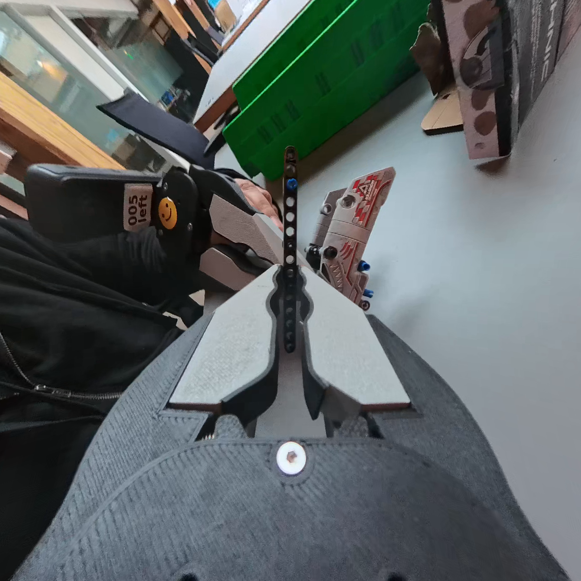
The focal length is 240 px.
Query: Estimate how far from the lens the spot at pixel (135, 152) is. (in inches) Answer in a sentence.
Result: The distance between the lens and the spot at pixel (135, 152) is 153.2 inches.
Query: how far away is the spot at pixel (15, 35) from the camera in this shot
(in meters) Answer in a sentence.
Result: From where the picture was taken, the spot at pixel (15, 35) is about 2.877 meters away.
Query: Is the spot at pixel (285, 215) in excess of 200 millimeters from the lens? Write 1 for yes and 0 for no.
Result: 0
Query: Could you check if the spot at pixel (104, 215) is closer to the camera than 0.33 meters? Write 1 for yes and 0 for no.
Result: 1
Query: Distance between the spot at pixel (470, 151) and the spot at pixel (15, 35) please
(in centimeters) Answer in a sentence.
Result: Taking depth into account, the spot at pixel (470, 151) and the spot at pixel (15, 35) are 520.7 centimeters apart.
